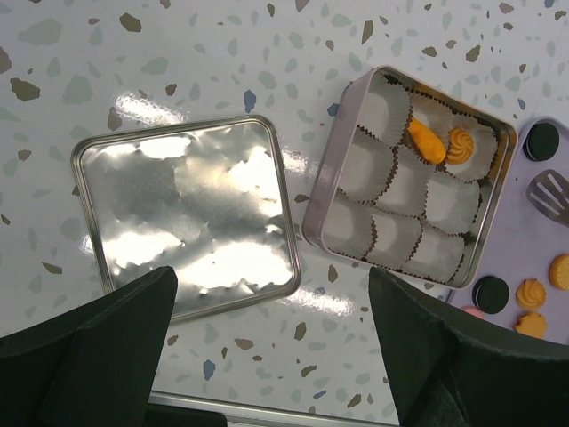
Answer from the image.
Query: How far in the gripper's pointing direction does the purple tray located at (x=524, y=240) lie beyond the fingertips, in cm?
Result: 18.8 cm
Query: what's the forward distance to the orange swirl located at (x=460, y=150) from the fingertips along the gripper's pointing direction
Measure in cm.
Result: 22.8 cm
Query: How far to the side of the end effector does the purple tray located at (x=524, y=240) lie, in cm?
Result: 31.1 cm to the right
Query: Determine if the orange swirl located at (x=460, y=150) is positioned left of the end effector. Yes or no?
Result: no
